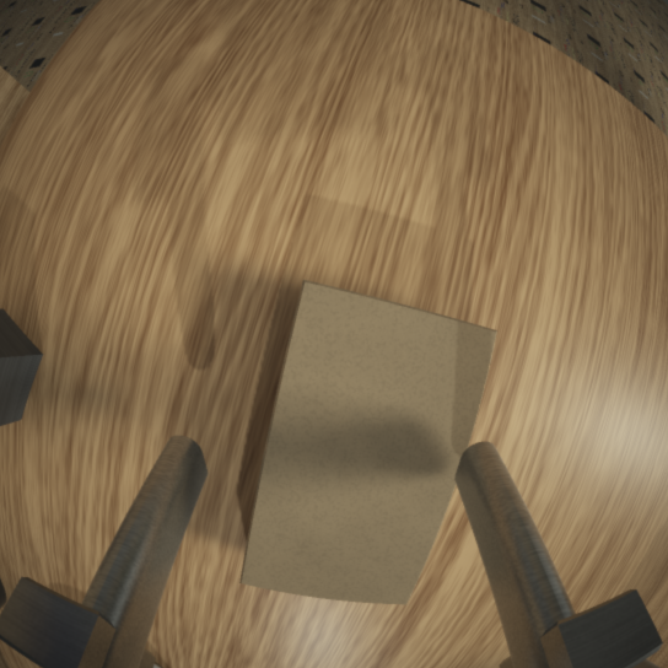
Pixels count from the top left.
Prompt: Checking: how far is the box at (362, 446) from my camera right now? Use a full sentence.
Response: Seen from the camera, the box at (362, 446) lies at a depth of 4.2 in.

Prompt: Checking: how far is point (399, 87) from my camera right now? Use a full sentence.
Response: Seen from the camera, point (399, 87) lies at a depth of 5.1 in.

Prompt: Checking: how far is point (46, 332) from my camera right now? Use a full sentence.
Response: Seen from the camera, point (46, 332) lies at a depth of 4.7 in.

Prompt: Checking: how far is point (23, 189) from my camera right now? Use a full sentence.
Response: Seen from the camera, point (23, 189) lies at a depth of 4.7 in.

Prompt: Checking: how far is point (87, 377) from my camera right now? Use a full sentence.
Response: Seen from the camera, point (87, 377) lies at a depth of 4.8 in.

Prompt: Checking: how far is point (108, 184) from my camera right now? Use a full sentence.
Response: Seen from the camera, point (108, 184) lies at a depth of 4.8 in.

